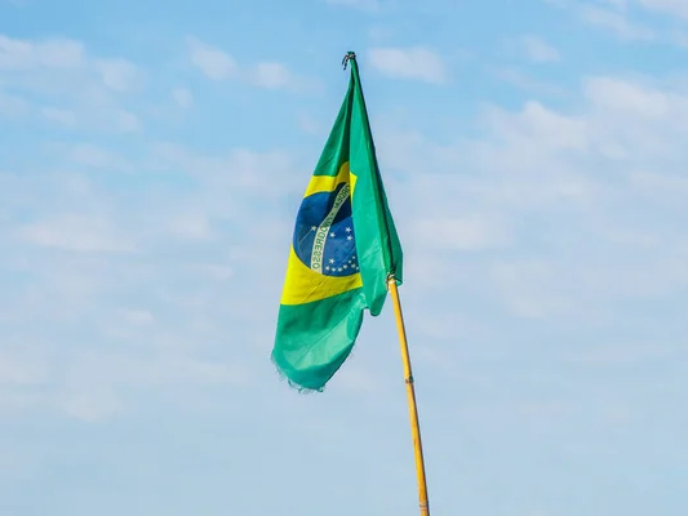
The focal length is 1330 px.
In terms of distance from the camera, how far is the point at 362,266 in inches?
932

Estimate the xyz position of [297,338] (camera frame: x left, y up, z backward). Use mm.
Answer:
(864, -1500, -24747)

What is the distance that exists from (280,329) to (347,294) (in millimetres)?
1540

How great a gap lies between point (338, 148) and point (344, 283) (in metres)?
2.47

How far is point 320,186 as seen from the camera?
24.6 meters

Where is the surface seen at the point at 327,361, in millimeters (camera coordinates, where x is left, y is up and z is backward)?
(305, -1891, -24224)

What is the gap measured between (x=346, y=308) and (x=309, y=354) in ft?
3.67

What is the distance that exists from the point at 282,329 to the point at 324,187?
2.78 meters

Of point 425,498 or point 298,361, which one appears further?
point 298,361

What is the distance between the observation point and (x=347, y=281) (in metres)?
24.4

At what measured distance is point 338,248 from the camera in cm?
2450

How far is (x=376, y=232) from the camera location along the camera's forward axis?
23635mm

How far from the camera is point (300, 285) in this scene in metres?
24.7

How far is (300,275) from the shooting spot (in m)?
24.6

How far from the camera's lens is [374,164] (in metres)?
23.9

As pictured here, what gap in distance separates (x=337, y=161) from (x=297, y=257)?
1.92 m

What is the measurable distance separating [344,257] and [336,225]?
2.08 feet

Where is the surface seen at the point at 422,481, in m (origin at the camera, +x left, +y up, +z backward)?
(-1.24, -3.53, -20.94)

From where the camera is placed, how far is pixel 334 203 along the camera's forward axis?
24.6m

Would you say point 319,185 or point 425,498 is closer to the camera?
point 425,498
